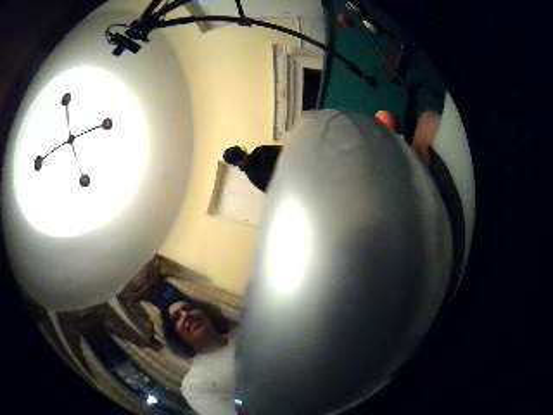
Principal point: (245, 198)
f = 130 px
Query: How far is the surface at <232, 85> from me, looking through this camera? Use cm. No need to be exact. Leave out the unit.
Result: 234
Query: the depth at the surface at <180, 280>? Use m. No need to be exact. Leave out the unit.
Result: 2.26
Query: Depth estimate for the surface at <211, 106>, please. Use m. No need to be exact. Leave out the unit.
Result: 2.75
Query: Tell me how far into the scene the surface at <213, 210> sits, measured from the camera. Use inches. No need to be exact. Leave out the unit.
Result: 131
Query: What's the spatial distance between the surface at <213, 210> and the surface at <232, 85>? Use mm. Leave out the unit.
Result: 2961
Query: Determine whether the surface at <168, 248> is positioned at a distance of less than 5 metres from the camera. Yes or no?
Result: yes
